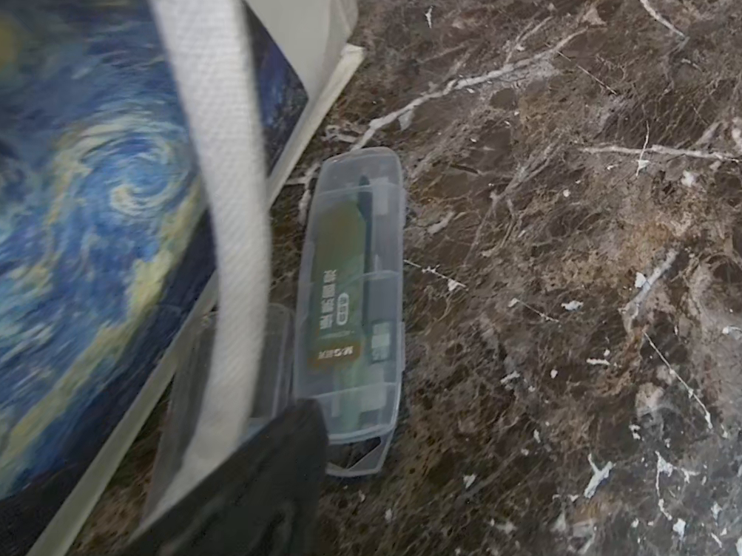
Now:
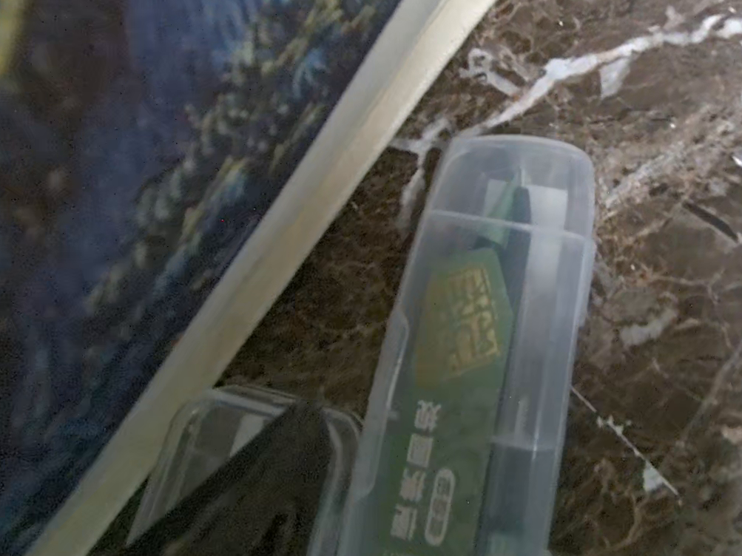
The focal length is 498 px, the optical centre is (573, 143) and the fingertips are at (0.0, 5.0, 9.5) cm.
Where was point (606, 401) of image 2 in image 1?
[425, 261]
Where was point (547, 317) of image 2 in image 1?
[385, 223]
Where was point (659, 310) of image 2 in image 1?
[445, 214]
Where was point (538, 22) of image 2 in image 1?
[362, 104]
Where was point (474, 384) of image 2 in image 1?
[351, 257]
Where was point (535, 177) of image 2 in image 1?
[371, 174]
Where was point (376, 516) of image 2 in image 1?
[311, 325]
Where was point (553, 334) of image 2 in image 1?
[390, 230]
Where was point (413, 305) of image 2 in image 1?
[314, 236]
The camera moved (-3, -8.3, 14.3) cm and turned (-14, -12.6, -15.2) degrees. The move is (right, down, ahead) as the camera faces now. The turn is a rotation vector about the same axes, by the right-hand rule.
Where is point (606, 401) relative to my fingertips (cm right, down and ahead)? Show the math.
In image 1: (425, 261)
Lens distortion: small
Without the rotation = (425, 261) rotated by (14, 12.6, 15.2) degrees = (531, 110)
Disparity in y = 110 − 401 = -291 px
Pixels from centre = 110 − 143 = -33 px
Depth = (focal length × move down − pixels from centre × move ahead) / disparity = (498 × (-8.3) − (-33) × 14.3) / (-291) = (-4133.4 − (-471.9)) / (-291) = -3661.5 / (-291) = 12.6 cm
Right of the camera ≈ 0.8 cm
Down from the camera ≈ 6.1 cm
From the fingertips = (right, down, depth) − fingertips = (0.8, 6.1, 12.6) − (0.0, 5.0, 9.5) = (0.8, 1.1, 3.1) cm
Between the fingers? no
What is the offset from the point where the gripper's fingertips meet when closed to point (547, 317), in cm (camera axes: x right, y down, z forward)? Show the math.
In image 1: (385, 223)
Lens distortion: small
Without the rotation = (385, 223) rotated by (14, 12.6, 15.2) degrees = (504, 65)
Disparity in y = 65 − 317 = -252 px
Pixels from centre = 65 − 143 = -78 px
Depth = (focal length × move down − pixels from centre × move ahead) / disparity = (498 × (-8.3) − (-78) × 14.3) / (-252) = (-4133.4 − (-1115.4)) / (-252) = -3018 / (-252) = 12.0 cm
Right of the camera ≈ -0.6 cm
Down from the camera ≈ 3.9 cm
From the fingertips = (right, down, depth) − fingertips = (-0.6, 3.9, 12.0) − (0.0, 5.0, 9.5) = (-0.6, -1.1, 2.5) cm
Between the fingers? no
